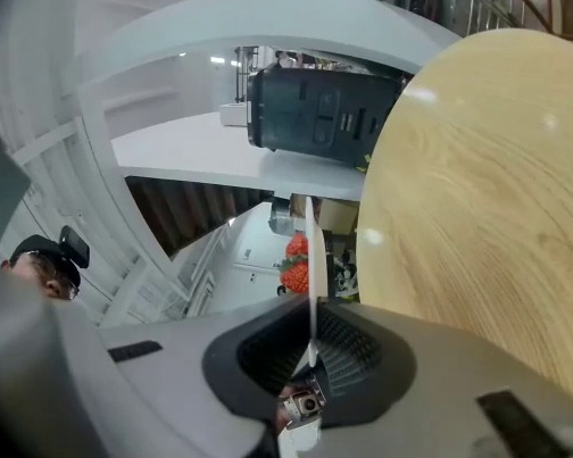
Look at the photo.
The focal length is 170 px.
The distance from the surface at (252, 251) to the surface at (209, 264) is 3.3 feet.
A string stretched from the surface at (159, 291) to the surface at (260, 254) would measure 7.1 feet.
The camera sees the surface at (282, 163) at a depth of 4.0 feet.
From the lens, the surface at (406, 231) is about 0.8 feet away.
